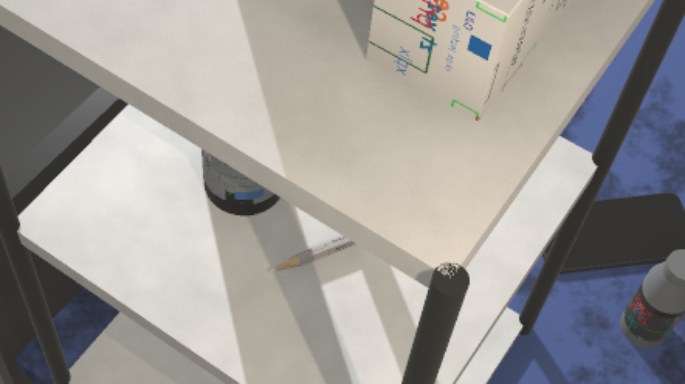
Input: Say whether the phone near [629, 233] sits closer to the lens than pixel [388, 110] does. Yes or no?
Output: no
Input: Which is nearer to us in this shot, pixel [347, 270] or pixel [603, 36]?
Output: pixel [603, 36]
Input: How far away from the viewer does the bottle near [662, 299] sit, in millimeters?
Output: ~1004 millimetres
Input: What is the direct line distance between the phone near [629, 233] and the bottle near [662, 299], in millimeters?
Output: ~139 millimetres
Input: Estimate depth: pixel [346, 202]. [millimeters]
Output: ~489 millimetres
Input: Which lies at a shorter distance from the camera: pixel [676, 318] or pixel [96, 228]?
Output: pixel [96, 228]
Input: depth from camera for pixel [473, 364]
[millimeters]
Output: ~1036 millimetres
